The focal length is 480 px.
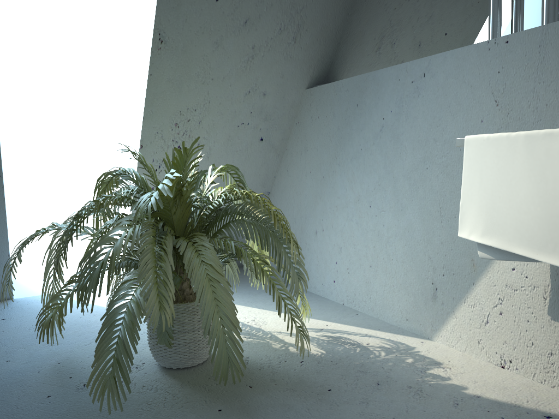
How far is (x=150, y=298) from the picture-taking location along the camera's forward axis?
144 cm

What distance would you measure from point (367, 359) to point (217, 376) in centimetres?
68

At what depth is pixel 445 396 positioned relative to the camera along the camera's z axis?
1.63 m

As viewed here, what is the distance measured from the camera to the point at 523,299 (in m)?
1.73

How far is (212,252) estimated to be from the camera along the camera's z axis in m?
1.64

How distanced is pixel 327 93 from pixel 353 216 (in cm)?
70

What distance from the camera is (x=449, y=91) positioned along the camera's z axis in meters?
1.96

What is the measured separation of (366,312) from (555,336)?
1.01 metres

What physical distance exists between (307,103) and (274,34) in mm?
478

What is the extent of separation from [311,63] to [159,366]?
1.81m

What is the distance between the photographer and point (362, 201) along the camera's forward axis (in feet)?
8.16

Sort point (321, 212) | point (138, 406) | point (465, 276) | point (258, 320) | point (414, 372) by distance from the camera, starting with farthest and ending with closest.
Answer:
point (321, 212) → point (258, 320) → point (465, 276) → point (414, 372) → point (138, 406)

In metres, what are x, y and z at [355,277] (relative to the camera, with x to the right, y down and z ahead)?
(0.40, 0.37, 2.58)

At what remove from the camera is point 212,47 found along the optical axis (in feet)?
8.03

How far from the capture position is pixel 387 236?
2339mm

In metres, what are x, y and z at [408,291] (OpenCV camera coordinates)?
(0.60, 0.38, 2.24)

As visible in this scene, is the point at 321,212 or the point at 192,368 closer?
the point at 192,368

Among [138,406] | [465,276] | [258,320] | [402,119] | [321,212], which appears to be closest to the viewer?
[138,406]

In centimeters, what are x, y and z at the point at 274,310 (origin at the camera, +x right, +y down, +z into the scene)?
(-3, 55, 262)

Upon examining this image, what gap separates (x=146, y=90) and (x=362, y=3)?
122 cm

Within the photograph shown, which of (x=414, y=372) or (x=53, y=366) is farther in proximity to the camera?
(x=53, y=366)

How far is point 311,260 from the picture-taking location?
295 centimetres

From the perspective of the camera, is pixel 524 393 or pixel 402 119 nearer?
pixel 524 393
